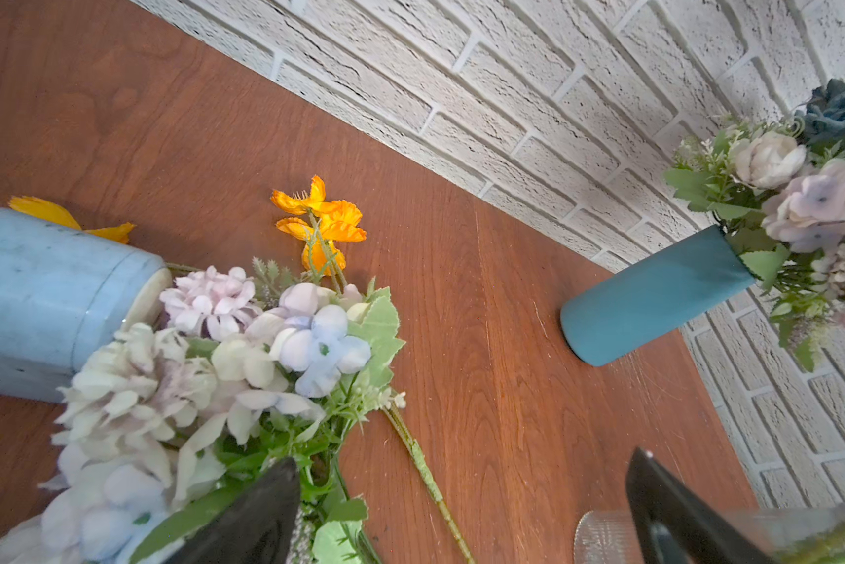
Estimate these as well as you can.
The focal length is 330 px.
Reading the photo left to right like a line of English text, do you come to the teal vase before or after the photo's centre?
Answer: after
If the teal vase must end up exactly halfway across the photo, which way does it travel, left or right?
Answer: left
